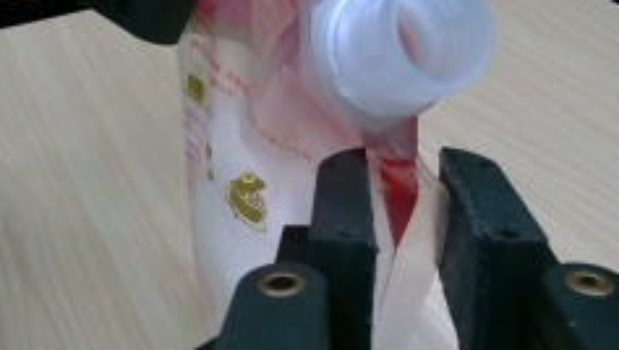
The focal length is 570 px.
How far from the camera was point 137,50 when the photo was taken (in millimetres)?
435

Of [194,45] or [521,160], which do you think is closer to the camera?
[194,45]

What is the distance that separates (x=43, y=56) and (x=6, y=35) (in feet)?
0.16

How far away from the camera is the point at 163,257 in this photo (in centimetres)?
29.4

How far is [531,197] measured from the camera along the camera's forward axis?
1.060ft

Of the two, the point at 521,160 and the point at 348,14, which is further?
the point at 521,160

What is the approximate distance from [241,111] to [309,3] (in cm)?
5.6

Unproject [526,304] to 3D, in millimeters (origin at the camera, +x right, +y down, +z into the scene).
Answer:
(29, 17, 74)

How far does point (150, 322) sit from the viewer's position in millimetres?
266

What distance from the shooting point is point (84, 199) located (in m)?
0.32

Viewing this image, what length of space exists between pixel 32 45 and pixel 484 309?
0.45m

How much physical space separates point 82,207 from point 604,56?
398 mm

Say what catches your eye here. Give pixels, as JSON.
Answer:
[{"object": "white screw spout", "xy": [403, 40]}]

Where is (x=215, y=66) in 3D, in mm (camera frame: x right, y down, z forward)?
(-27, -31, 165)

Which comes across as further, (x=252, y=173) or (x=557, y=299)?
(x=252, y=173)

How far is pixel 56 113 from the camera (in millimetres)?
379

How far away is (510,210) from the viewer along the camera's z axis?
82 mm

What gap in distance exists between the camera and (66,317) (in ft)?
0.88
